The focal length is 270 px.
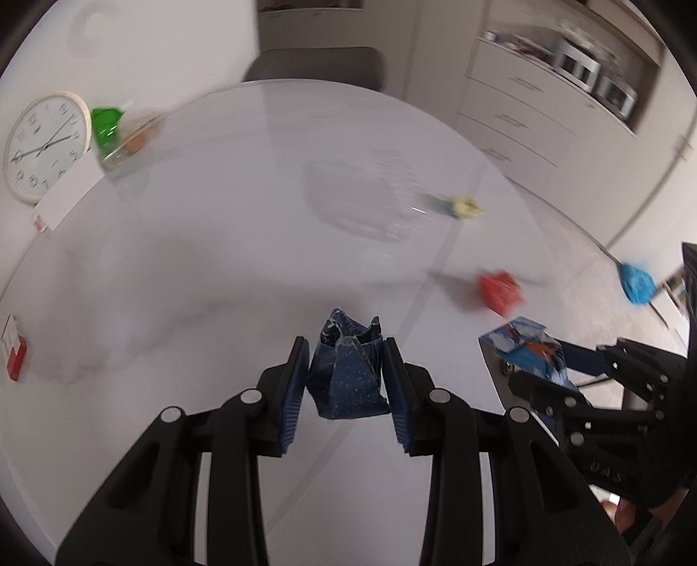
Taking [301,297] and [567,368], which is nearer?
[567,368]

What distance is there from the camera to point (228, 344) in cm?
24.5

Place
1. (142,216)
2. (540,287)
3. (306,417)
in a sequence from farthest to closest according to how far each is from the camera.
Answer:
1. (142,216)
2. (540,287)
3. (306,417)

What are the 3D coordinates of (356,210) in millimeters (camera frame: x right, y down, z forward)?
(17, -95, 339)

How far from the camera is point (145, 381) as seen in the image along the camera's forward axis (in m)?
0.21

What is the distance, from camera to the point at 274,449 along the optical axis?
62 millimetres

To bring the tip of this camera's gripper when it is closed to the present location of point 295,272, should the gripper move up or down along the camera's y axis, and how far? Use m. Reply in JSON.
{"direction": "up", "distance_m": 0.047}

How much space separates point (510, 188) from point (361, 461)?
0.48 metres

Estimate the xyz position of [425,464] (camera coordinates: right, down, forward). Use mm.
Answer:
(75, 164, 195)

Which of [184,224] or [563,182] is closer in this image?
[184,224]

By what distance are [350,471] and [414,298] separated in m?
0.18

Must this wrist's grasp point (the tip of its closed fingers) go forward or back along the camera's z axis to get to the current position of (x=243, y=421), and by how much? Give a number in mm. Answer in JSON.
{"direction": "back", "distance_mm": 66}

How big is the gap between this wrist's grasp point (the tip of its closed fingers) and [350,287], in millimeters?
155

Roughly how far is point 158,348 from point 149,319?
1.55 inches

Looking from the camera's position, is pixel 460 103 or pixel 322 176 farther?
pixel 460 103

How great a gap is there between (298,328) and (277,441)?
0.20 m

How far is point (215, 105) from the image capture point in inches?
20.80

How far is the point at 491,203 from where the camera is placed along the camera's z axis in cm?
36.8

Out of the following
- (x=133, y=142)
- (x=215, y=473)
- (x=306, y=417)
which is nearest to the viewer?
(x=215, y=473)

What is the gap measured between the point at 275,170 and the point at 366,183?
142mm

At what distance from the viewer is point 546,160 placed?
1295 millimetres

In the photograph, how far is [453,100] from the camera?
1396 mm

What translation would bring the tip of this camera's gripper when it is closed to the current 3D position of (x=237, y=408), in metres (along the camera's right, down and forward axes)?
(-0.031, 0.002, -0.062)

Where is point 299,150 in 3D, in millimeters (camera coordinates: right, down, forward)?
(-72, -221, 405)

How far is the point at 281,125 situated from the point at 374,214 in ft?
0.99

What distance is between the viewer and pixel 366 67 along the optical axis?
0.63 meters

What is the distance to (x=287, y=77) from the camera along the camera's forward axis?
0.65 meters
